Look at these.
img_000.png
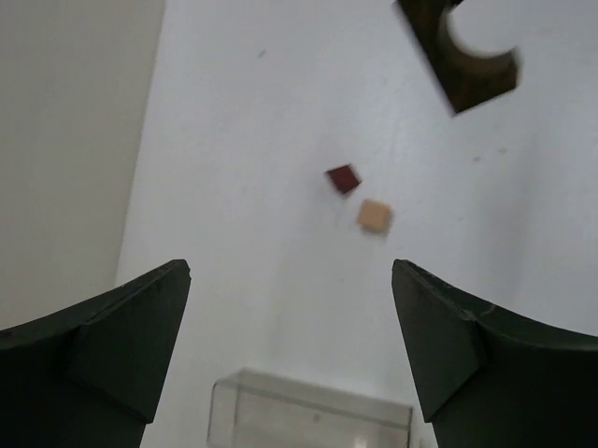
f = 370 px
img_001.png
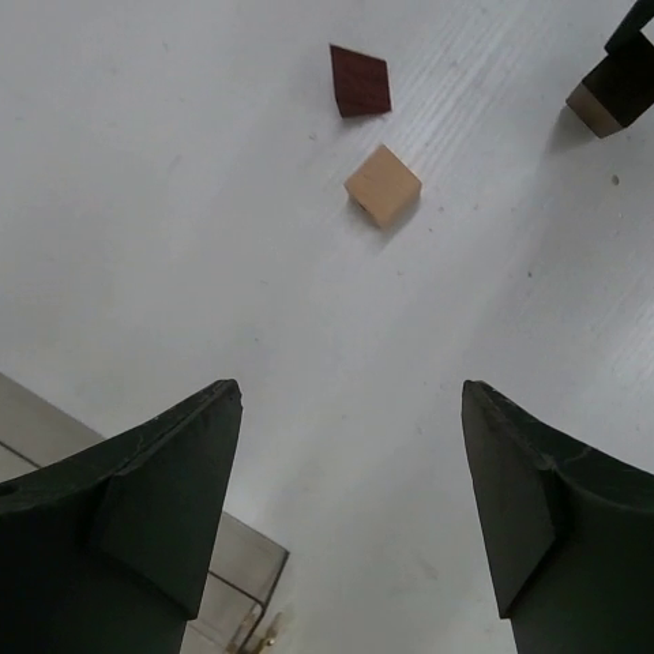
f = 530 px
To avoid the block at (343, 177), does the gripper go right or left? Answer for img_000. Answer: Left.
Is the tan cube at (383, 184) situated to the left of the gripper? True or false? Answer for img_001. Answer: False.
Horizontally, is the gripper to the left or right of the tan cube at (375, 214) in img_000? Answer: Left.
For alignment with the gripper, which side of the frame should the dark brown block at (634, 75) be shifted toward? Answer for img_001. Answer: Left.
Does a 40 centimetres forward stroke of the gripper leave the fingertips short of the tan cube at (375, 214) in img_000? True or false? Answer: False.
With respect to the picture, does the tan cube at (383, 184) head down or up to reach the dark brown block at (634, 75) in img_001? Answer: Up.
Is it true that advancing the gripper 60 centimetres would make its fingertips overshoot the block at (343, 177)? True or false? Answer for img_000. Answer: True.
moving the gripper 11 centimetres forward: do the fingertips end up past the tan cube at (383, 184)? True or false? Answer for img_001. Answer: False.
